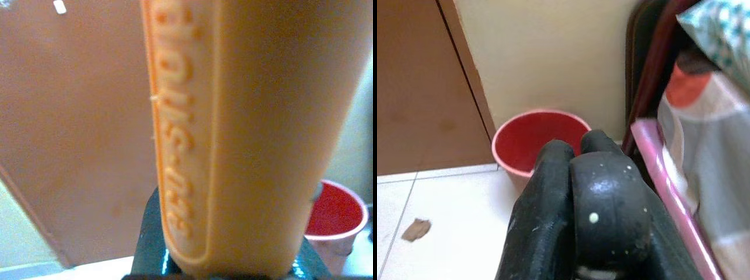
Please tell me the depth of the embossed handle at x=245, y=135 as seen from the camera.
Roughly 1.9 inches from the viewpoint.
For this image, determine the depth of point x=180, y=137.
It's about 2.2 inches away.
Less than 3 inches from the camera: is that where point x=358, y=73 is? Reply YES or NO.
YES
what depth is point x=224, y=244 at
2.4 inches, roughly.
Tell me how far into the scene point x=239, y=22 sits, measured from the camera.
Close to 1.6 inches.
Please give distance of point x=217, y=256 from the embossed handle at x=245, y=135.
Roughly 1.4 inches.
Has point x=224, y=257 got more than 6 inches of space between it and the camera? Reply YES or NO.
NO
